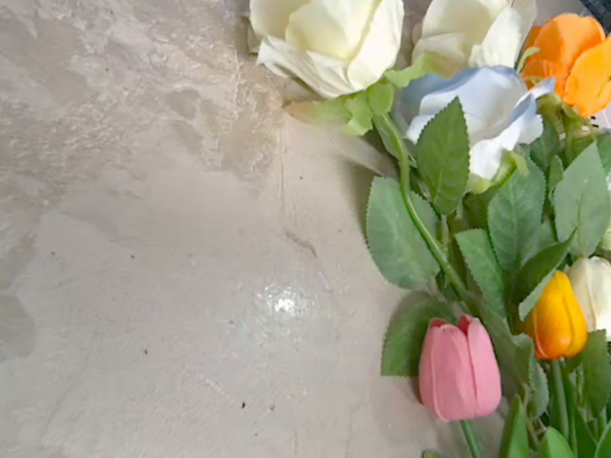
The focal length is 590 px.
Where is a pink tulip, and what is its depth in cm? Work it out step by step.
Location: (461, 370)
Edge pixels: (419, 371), (497, 366)
Size in pixels = sqrt((497 - 419)**2 + (371 - 366)**2) = 78 px
Real size ~ 3.4 cm
Depth = focal length * real size / size in pixels = 590 * 3.4 / 78 = 25.7 cm
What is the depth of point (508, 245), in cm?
29.9
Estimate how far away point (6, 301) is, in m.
0.17
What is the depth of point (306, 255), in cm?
25.3
